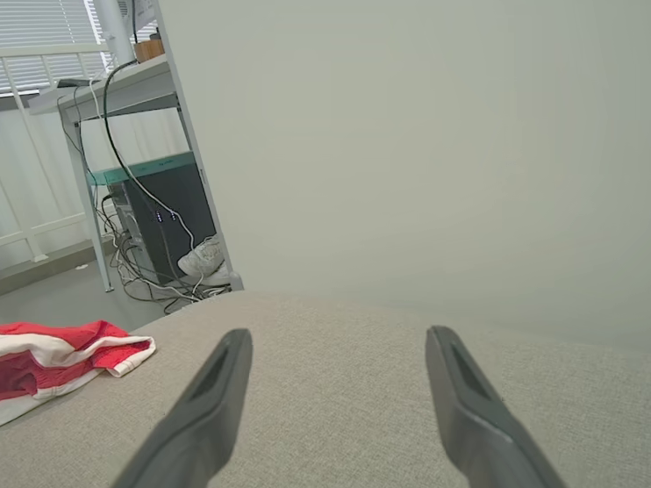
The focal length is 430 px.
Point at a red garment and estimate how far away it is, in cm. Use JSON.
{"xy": [23, 362], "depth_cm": 39.7}
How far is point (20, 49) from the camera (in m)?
1.914
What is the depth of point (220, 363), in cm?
9.4
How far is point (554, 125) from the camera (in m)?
0.543
